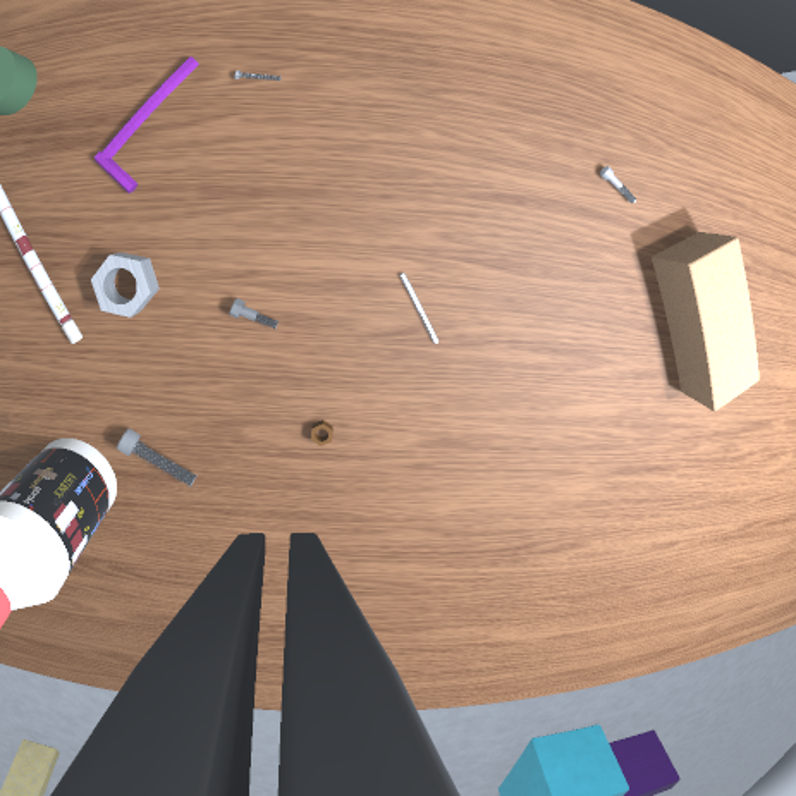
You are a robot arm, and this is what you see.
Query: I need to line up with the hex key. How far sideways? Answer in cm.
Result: left by 8.5 centimetres
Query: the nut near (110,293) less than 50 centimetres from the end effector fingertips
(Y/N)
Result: Y
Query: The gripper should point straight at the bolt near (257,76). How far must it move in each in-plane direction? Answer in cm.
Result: left by 1.7 centimetres and up by 17.0 centimetres
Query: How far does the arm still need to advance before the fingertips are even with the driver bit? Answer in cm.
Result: 15.9 centimetres
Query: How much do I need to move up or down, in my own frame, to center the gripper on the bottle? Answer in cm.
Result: down by 5.5 centimetres
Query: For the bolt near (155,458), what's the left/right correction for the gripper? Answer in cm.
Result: left by 8.6 centimetres
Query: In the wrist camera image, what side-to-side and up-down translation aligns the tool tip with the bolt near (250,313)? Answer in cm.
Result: left by 2.2 centimetres and up by 3.7 centimetres
